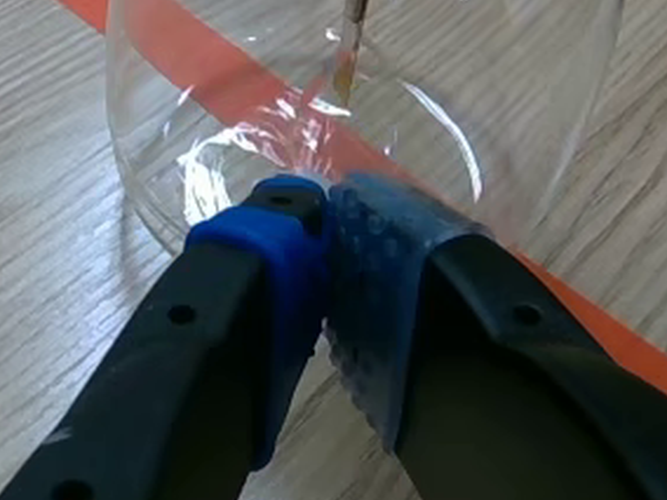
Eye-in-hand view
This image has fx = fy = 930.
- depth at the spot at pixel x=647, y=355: 7.7 inches
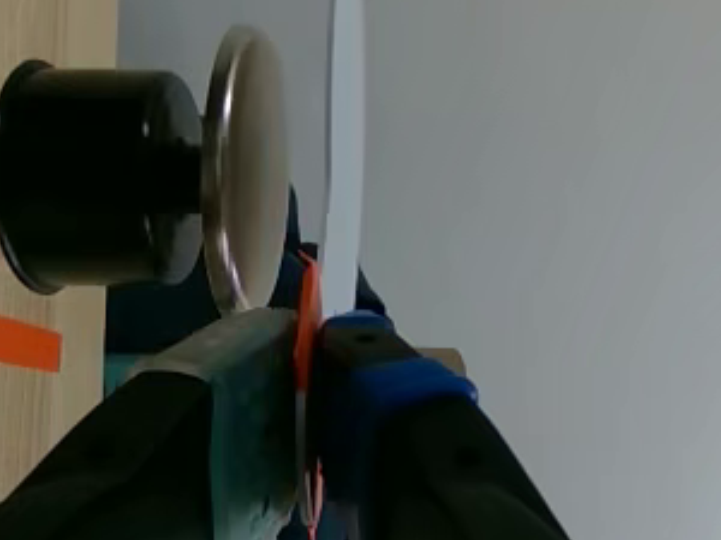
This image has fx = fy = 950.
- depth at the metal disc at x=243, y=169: 5.9 inches
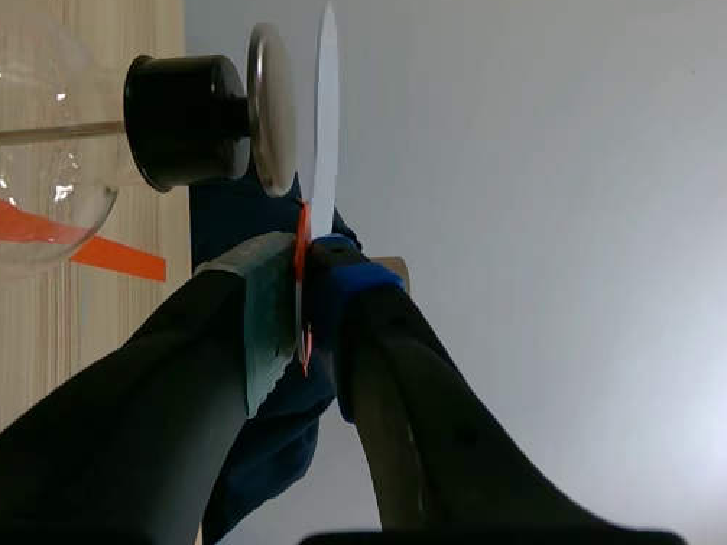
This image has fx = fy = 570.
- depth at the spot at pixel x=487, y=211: 43.2 inches
